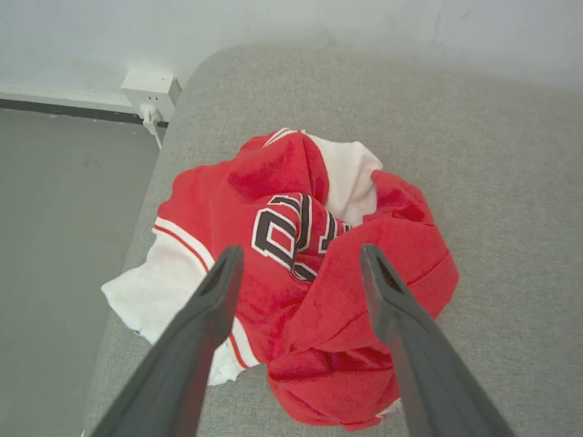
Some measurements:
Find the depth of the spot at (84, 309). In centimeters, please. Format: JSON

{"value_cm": 61.9}

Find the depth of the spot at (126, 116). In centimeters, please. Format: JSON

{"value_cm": 75.2}

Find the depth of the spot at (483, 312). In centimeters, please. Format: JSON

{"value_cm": 23.1}

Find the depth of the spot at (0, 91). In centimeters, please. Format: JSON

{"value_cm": 76.4}

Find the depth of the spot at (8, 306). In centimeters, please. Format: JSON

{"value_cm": 62.3}

